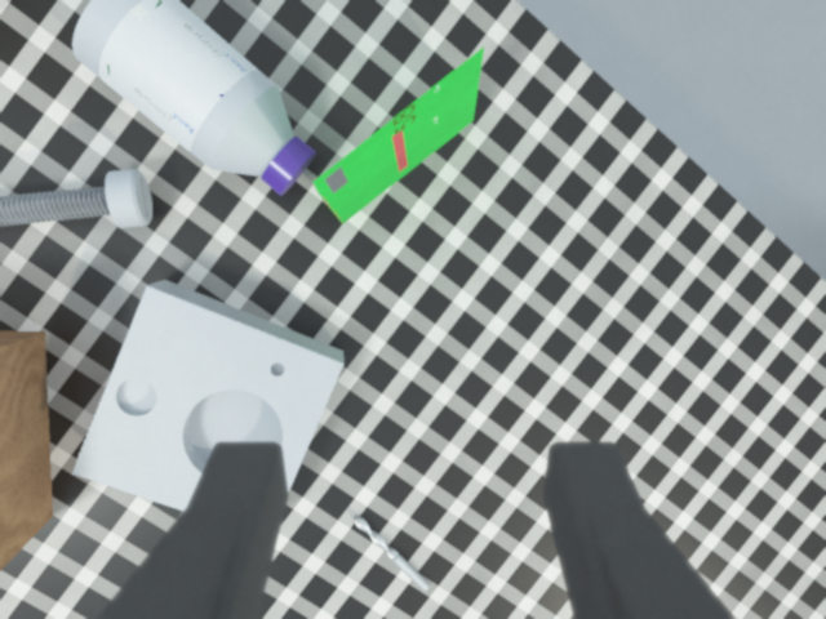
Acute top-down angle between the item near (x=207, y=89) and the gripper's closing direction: 40 degrees
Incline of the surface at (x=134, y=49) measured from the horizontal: 12 degrees
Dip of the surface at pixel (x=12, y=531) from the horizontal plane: 90 degrees
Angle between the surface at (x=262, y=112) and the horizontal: 42 degrees
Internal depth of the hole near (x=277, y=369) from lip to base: 0.4 centimetres
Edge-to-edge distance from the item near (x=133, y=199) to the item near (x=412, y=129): 9.3 centimetres
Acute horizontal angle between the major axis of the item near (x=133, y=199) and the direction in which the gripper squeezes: 6 degrees
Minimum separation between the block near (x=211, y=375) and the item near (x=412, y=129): 7.1 centimetres
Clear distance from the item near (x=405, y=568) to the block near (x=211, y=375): 4.8 centimetres
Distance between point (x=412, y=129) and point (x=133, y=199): 14.9 centimetres
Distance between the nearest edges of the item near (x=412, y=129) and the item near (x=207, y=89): 1.2 centimetres
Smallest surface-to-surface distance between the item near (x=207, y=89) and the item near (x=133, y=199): 2.7 centimetres
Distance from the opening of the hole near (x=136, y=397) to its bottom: 0.5 centimetres
